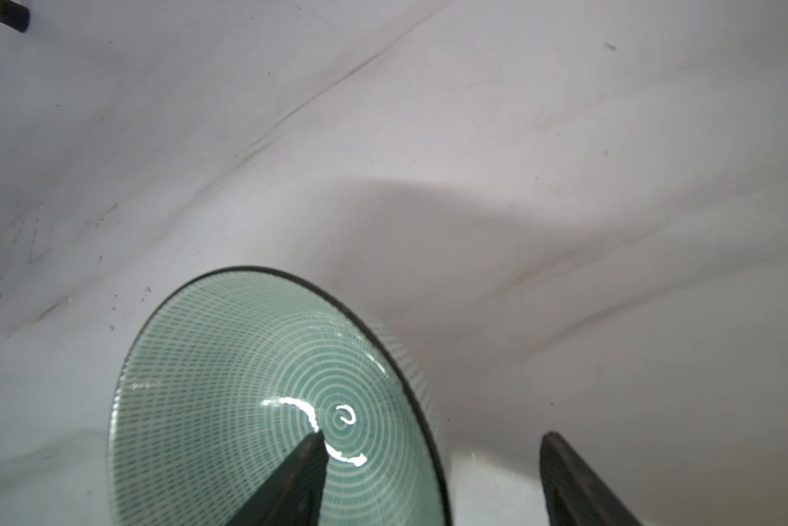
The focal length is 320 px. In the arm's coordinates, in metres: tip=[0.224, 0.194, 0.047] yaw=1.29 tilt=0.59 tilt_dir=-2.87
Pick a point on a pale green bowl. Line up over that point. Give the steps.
Pale green bowl: at (242, 395)
Where the gripper would land: (453, 410)
Gap right in the image ≈ -0.080 m
Gap up in the image ≈ 0.005 m
Image right, in the arm's axes = (cos(yaw), sin(yaw)) = (cos(1.29), sin(1.29)) = (0.277, 0.961)
Image up, in the arm's axes = (-sin(yaw), cos(yaw)) = (-0.961, 0.277)
Move = gap right * image right + gap up * image up = -0.080 * (0.277, 0.961) + 0.005 * (-0.961, 0.277) = (-0.027, -0.075) m
Target = tip + move = (0.224, 0.194) + (-0.027, -0.075) = (0.197, 0.119) m
Length of the move = sqrt((-0.027)^2 + (-0.075)^2) = 0.080 m
Lined up to begin with (within 0.02 m)? 0.080 >= 0.02, so no
